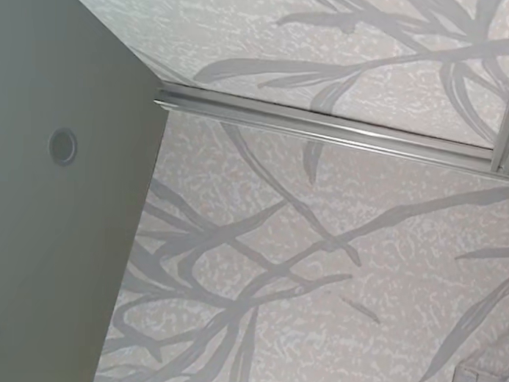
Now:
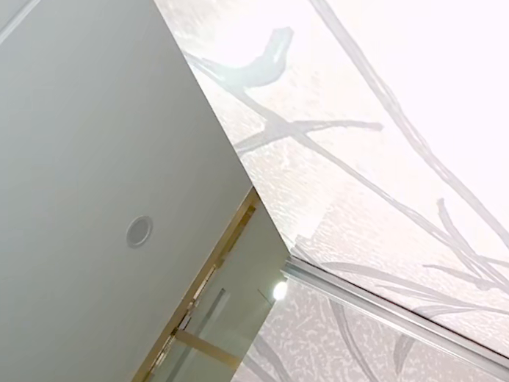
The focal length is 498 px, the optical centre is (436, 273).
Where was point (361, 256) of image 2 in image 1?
[217, 43]
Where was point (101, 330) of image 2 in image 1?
[62, 258]
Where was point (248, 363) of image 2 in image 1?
[150, 210]
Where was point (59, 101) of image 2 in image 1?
out of view
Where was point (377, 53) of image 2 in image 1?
out of view
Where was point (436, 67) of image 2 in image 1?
out of view
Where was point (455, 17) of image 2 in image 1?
out of view
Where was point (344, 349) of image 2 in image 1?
[249, 171]
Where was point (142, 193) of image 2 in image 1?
[49, 102]
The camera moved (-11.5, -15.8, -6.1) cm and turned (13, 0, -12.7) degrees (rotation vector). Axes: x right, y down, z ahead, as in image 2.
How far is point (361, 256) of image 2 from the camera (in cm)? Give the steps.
Same point in image 1: (217, 43)
Lens distortion: small, but non-square pixels can throw off triangulation
Depth ~ 75.1 cm
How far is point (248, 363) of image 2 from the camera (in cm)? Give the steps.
Same point in image 1: (150, 210)
Lens distortion: small, but non-square pixels can throw off triangulation
Depth ~ 86.0 cm
